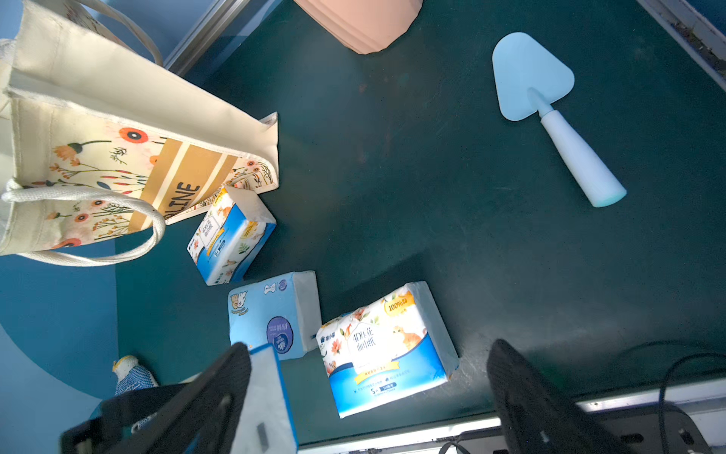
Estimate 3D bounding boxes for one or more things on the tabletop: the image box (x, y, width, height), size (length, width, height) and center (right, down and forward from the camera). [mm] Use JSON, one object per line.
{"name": "blue white tissue pack", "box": [317, 281, 142, 137], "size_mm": [131, 88, 77], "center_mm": [30, 123, 302]}
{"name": "light blue trowel", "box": [492, 32, 135, 175], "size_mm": [197, 70, 32], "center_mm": [194, -110, 266]}

